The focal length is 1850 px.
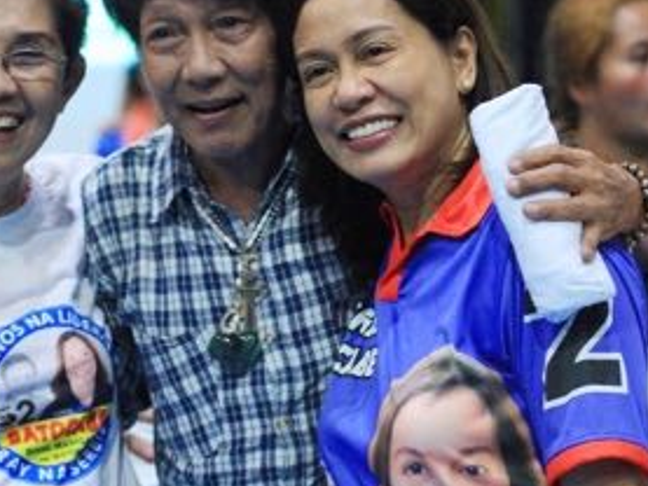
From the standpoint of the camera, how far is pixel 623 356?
2281 millimetres

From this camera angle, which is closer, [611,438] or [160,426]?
[611,438]

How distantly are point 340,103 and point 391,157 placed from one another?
102 mm

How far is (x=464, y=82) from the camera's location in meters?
2.56

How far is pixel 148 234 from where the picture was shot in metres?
2.74

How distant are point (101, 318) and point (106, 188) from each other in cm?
21

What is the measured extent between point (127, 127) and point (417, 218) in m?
4.56

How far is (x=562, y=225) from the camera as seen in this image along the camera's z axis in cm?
225

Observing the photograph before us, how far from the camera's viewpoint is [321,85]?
256cm

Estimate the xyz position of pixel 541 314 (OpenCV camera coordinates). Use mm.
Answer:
(265, 87, 2252)

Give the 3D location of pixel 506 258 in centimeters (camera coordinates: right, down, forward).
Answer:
(23, 2, 235)

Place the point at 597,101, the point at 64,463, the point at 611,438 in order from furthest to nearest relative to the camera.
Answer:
the point at 597,101 > the point at 64,463 > the point at 611,438

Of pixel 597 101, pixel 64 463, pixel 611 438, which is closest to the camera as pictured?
pixel 611 438

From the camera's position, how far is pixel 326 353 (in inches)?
103

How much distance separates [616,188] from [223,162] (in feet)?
2.09

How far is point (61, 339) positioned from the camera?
2.66 metres

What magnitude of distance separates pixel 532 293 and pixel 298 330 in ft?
1.57

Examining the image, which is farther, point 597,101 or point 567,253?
point 597,101

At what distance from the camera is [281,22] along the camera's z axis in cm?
268

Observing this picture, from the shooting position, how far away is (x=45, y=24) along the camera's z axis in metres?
2.80

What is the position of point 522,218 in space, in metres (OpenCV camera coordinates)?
(0.24, -0.03, 2.27)

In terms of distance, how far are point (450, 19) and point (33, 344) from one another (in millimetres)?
747

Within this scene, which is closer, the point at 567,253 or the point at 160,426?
the point at 567,253
